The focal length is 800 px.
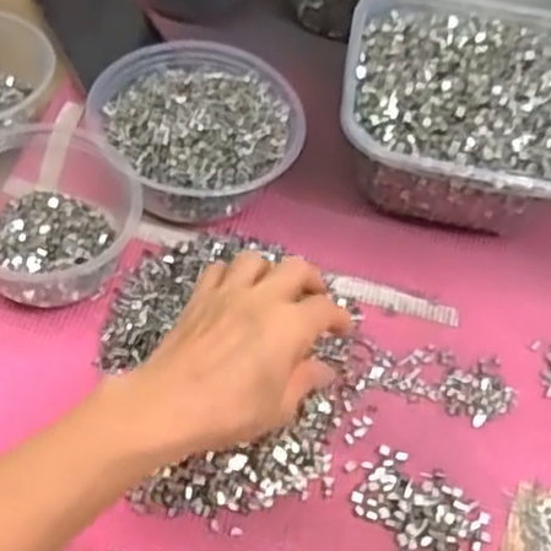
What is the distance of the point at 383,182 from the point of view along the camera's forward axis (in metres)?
0.540

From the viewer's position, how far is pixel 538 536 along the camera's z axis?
449mm

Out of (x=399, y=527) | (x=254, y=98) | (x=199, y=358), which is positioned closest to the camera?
(x=199, y=358)

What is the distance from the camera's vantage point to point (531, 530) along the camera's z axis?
45.0cm

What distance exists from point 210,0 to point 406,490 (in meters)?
0.418

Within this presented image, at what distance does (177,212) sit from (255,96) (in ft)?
0.301

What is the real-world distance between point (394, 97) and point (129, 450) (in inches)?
11.54

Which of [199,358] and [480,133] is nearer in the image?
[199,358]

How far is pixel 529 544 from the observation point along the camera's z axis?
17.56 inches

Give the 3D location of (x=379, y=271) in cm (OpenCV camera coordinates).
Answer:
(6.9, -0.2, 54.3)

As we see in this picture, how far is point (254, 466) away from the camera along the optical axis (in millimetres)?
443

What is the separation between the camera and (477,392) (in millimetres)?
495

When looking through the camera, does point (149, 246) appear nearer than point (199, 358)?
No

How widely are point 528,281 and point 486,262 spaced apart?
0.030 m

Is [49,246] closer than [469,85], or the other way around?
[49,246]

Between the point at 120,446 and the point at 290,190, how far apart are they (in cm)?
27.3

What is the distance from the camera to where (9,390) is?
0.454 m

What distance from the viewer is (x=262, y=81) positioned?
1.802 feet

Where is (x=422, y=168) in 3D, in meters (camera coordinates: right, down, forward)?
(0.090, -0.065, 0.512)

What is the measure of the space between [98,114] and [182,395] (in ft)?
0.780

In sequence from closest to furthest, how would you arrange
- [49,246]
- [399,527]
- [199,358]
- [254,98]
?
[199,358], [399,527], [49,246], [254,98]

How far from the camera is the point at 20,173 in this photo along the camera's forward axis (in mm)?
543

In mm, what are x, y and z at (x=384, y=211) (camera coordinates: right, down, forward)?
(74, -43, 562)
